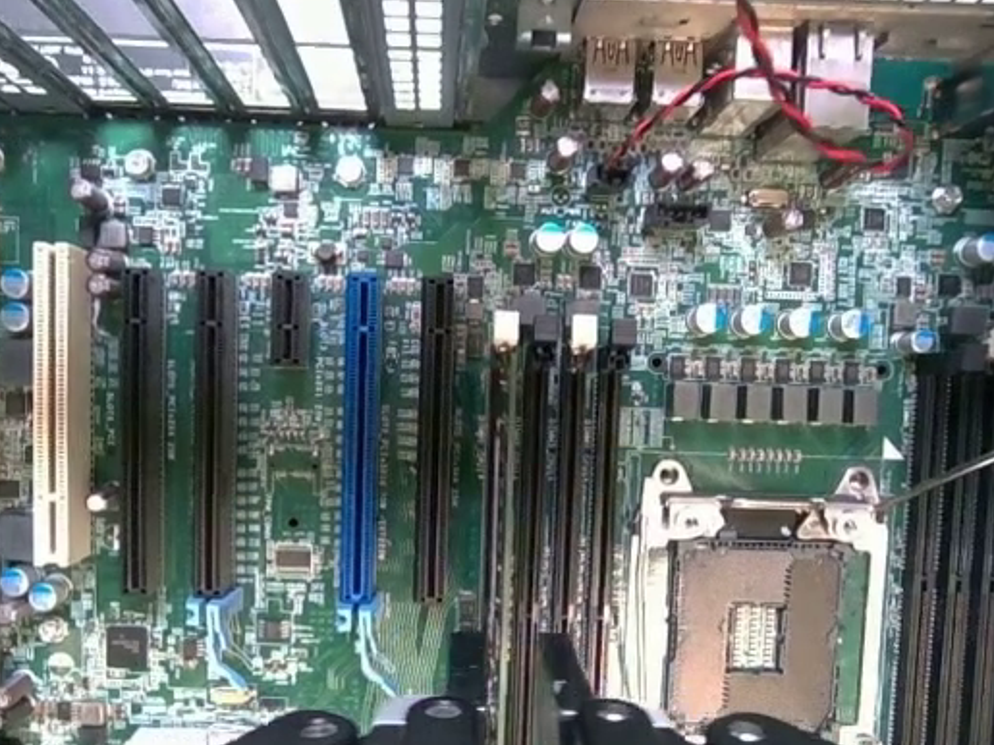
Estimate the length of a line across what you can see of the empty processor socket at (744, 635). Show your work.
Actual span: about 4.9 cm
Endpoints: (674, 631), (836, 641)
Apparent span = sqrt((836 - 674)^2 + (641 - 631)^2) = 162 px
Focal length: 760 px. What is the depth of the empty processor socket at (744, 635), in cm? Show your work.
Depth = focal length * actual span / apparent span = 760 * 4.9 / 162 = 23.0 cm
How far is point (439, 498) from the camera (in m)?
0.212
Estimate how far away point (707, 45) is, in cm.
19.7
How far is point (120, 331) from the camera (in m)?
0.211
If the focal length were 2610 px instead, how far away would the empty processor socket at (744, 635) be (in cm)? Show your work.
Depth = focal length * actual span / apparent span = 2610 * 4.9 / 162 = 78.9 cm
